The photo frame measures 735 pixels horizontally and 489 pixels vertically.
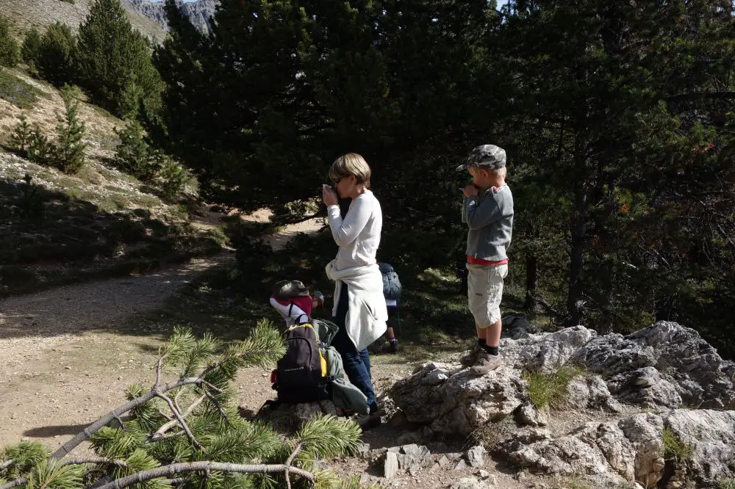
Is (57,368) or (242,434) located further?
(57,368)

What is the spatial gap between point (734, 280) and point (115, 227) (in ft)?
43.2

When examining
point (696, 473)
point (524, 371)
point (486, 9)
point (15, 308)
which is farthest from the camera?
point (486, 9)

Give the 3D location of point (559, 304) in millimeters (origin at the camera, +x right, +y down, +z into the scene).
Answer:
(4540, 1415, 11875)

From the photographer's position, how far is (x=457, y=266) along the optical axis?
11344 millimetres

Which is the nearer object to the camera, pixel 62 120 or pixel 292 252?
pixel 292 252

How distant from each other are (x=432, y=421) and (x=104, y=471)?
2413mm

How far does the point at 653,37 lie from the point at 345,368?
8.41 metres

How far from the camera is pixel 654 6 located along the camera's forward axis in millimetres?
8219

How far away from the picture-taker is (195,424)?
8.01 feet

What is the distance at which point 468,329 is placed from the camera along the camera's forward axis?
9953 mm

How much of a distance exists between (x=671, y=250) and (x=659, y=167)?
1682 mm

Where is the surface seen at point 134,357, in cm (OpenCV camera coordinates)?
(-266, 129, 575)

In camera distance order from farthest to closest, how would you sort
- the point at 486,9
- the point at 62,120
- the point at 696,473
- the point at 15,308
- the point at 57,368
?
the point at 62,120
the point at 486,9
the point at 15,308
the point at 57,368
the point at 696,473

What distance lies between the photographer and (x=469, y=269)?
140 inches

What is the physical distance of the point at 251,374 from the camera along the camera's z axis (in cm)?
560

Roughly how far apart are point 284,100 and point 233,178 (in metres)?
2.34

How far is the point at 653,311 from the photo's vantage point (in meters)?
9.19

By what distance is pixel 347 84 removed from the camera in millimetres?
7750

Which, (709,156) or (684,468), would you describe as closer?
(684,468)

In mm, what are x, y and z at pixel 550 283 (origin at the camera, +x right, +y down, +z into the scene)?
(4976, 1047, 13641)

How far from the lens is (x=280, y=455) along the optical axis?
83.9 inches

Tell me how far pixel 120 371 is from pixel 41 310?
3.28 metres
